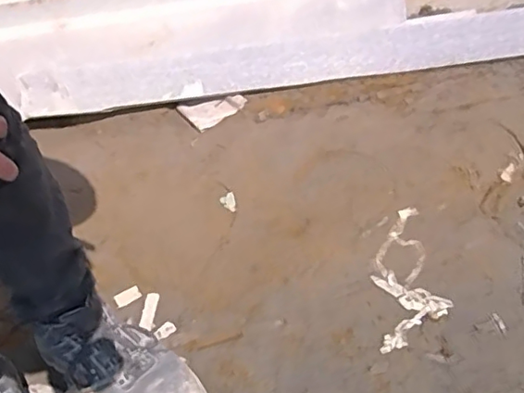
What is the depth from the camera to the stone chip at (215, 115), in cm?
112.0
